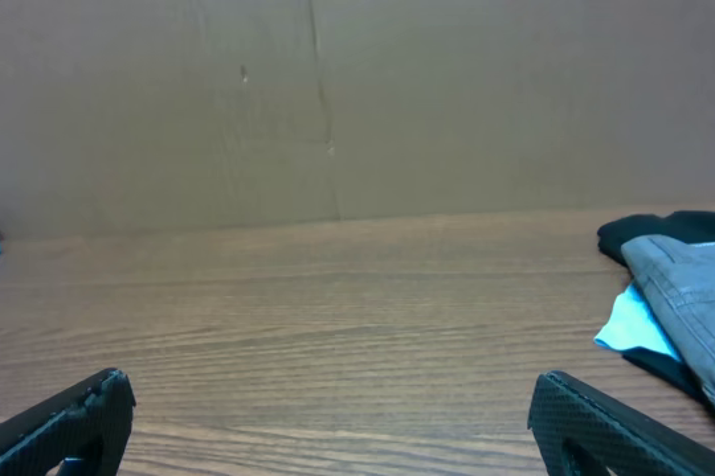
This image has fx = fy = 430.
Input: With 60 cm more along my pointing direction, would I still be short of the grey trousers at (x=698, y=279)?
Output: no
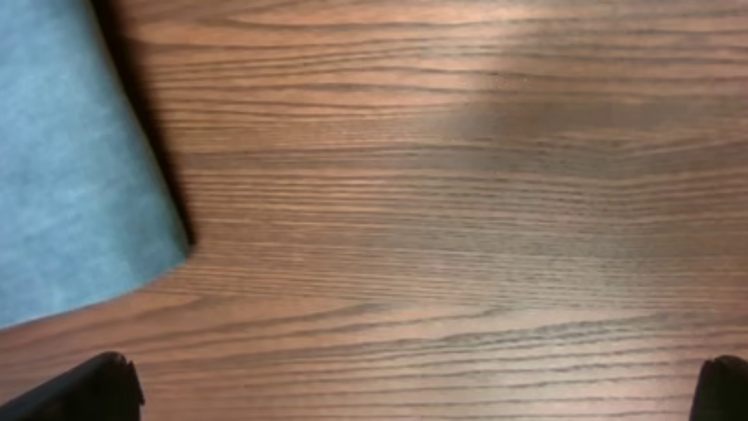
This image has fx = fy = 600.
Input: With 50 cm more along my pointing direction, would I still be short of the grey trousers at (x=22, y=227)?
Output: no
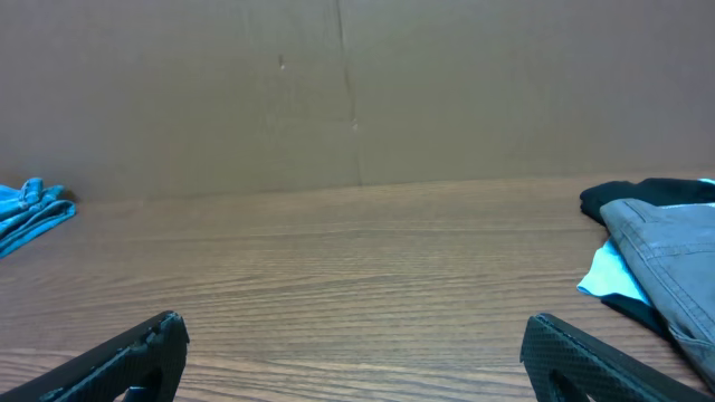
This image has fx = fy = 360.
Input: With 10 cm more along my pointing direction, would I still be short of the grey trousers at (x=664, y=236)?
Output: yes
